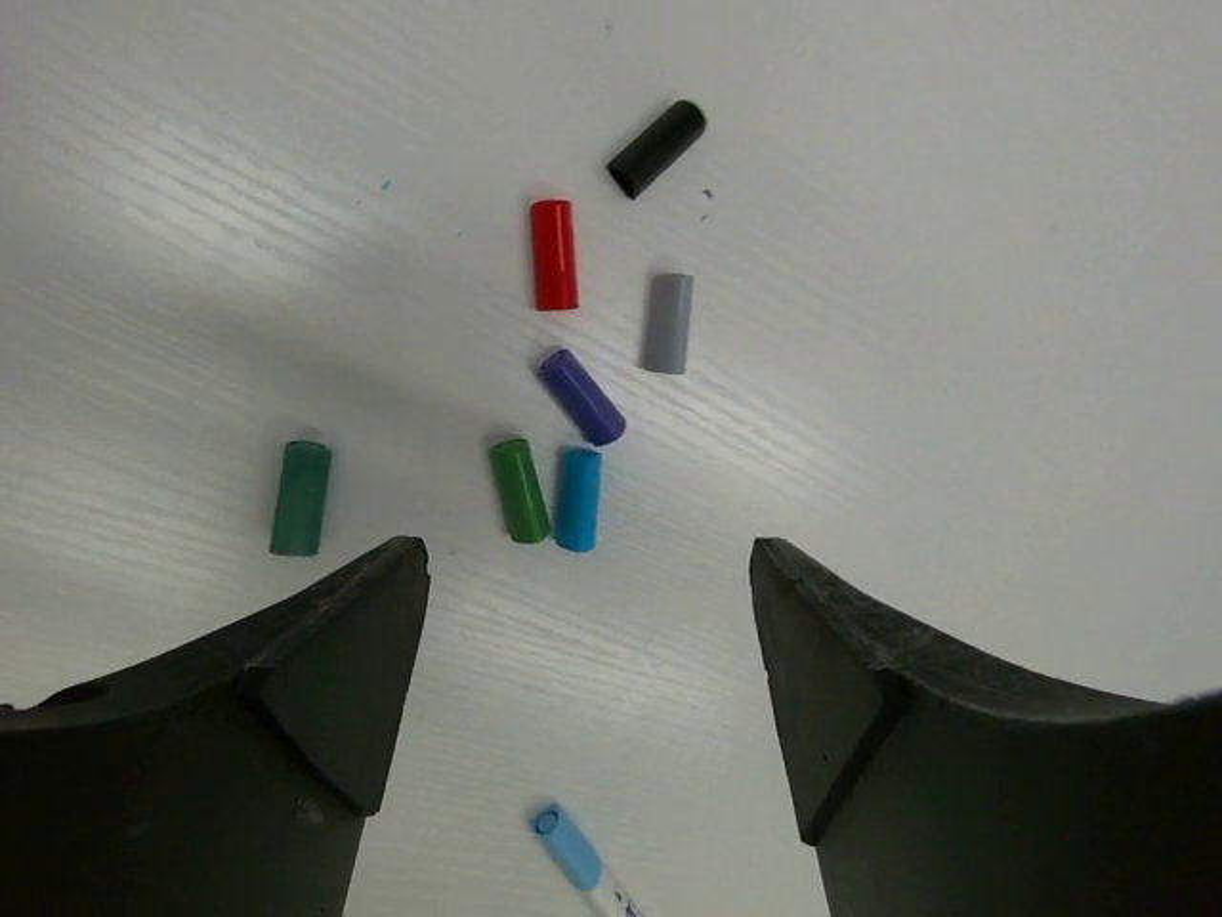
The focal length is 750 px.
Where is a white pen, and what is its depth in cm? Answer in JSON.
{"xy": [558, 831], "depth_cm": 25.0}
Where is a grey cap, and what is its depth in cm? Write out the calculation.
Pixel: (663, 354)
Edges: (662, 371), (673, 274)
Size in the image = √((673 - 662)² + (371 - 274)²) = 98 px
Physical size ≈ 2.9 cm
Depth = focal length · physical size / size in the image = 750 · 2.9 / 98 = 22.2 cm
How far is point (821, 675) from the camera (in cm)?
10.2
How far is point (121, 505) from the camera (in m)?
0.191
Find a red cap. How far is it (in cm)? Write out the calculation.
Pixel: (548, 214)
Edges: (551, 201), (557, 310)
Size in the image = √((557 - 551)² + (310 - 201)²) = 109 px
Physical size ≈ 3.0 cm
Depth = focal length · physical size / size in the image = 750 · 3.0 / 109 = 20.6 cm
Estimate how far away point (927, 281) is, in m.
0.262
